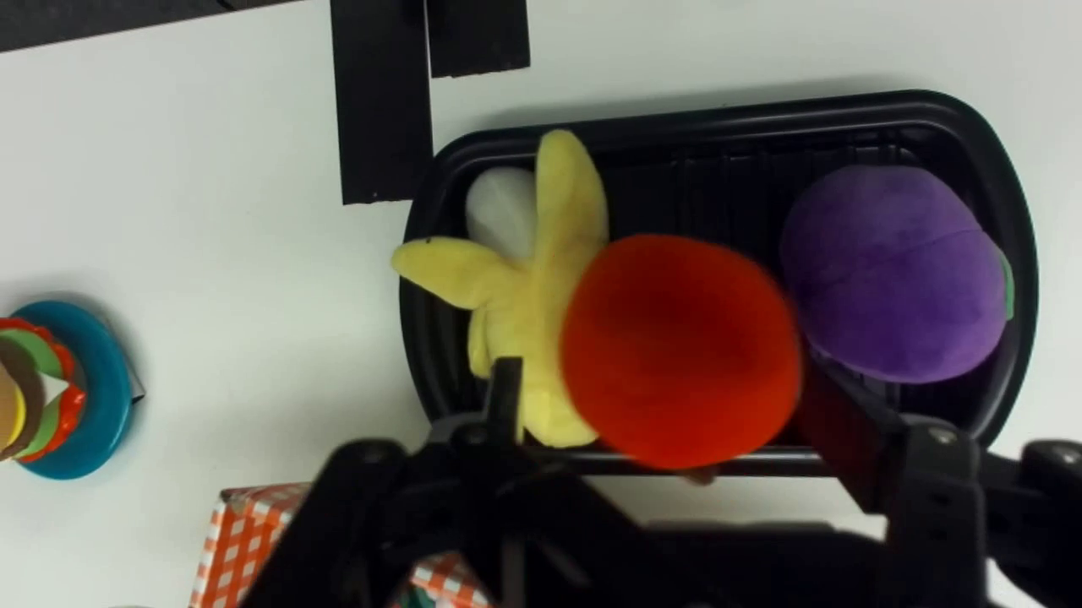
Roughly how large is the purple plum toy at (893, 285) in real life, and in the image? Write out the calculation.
Actual size ≈ 7.1 cm
Endpoints: (893, 165), (893, 382)
Size in the image = 382 - 165 = 217 px
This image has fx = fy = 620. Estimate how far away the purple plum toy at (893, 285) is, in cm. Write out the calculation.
Depth = focal length * actual size / size in the image = 620 * 7.1 / 217 = 20.3 cm
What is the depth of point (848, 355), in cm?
20.4
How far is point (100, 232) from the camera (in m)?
0.341
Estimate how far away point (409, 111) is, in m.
0.305
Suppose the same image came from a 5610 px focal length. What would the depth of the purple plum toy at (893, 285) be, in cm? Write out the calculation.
Depth = focal length * actual size / size in the image = 5610 * 7.1 / 217 = 183.6 cm
